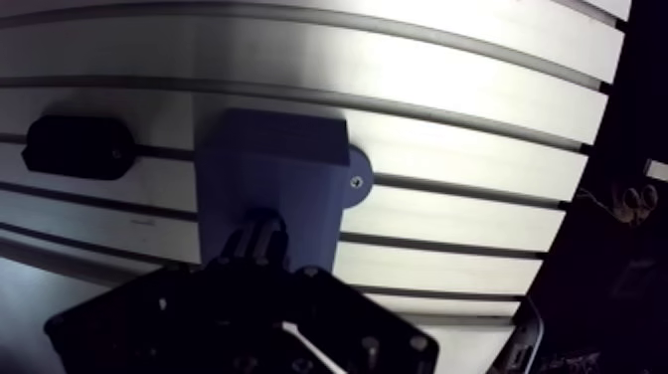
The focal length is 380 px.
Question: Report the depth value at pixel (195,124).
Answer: Roughly 0.24 meters.

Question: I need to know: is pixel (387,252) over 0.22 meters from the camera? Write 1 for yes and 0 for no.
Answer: 1

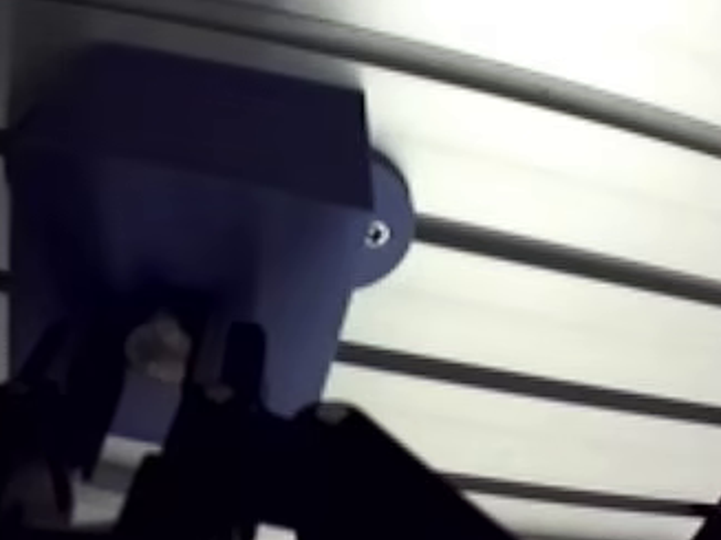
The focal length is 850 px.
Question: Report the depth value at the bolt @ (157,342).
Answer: Roughly 0.17 meters.

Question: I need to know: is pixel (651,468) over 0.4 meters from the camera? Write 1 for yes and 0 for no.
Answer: 0

